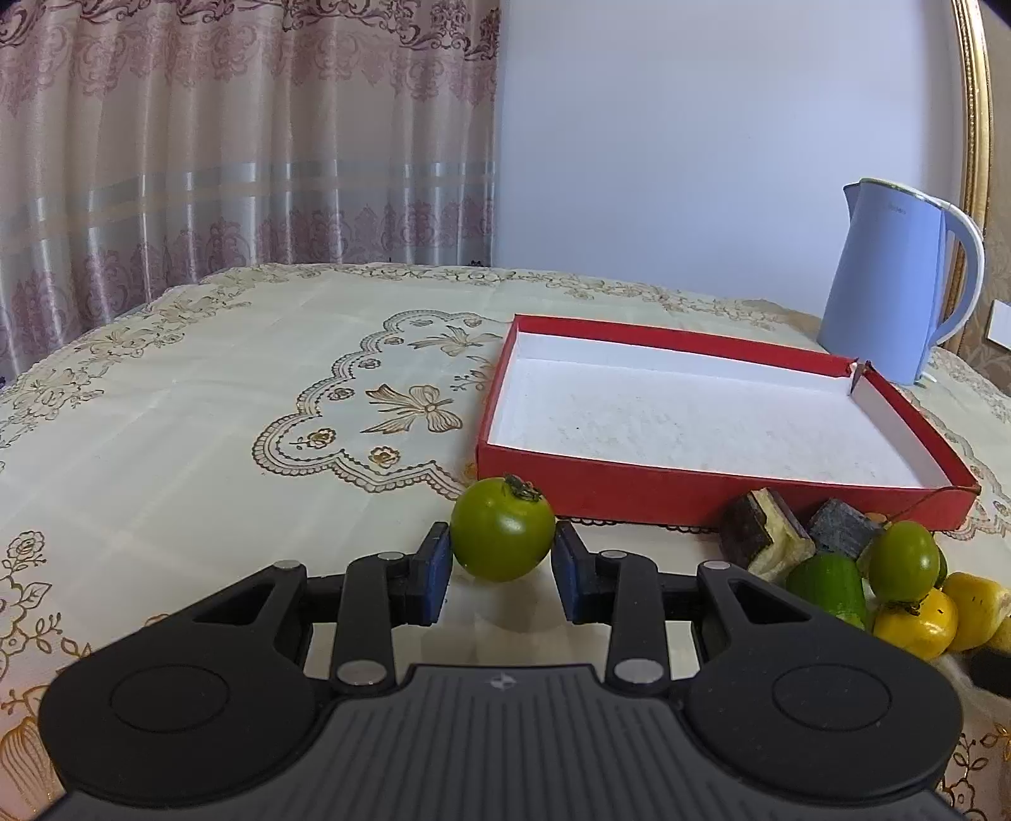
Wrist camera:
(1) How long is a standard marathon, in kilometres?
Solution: About 42.2 kilometres
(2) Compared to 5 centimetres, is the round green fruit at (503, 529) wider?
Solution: nope
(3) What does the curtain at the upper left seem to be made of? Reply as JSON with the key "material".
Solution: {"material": "fabric"}
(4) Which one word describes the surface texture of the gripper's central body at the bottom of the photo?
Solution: Ridged
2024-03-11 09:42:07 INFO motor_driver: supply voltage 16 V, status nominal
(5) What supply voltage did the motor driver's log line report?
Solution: 16 V
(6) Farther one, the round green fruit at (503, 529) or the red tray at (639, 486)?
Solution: red tray
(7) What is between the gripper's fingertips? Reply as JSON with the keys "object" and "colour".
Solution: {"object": "round tomato-like fruit", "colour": "green"}
